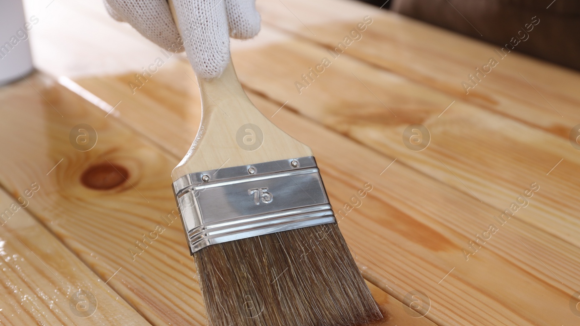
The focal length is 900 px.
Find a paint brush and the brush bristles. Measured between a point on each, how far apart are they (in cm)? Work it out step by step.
Paint brush: at (262, 231), depth ≈ 44.8 cm
Brush bristles: at (282, 291), depth ≈ 44.2 cm
Gap in the image plane ≈ 3.1 cm
Depth gap = 44.8 - 44.2 = 0.6 cm
Total distance = sqrt(gap in the image plane^2 + depth gap^2) = sqrt(3.1^2 + 0.6^2) = 3.2 cm
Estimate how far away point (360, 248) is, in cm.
49.0
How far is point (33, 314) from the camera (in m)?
0.436
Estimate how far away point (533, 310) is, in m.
0.448
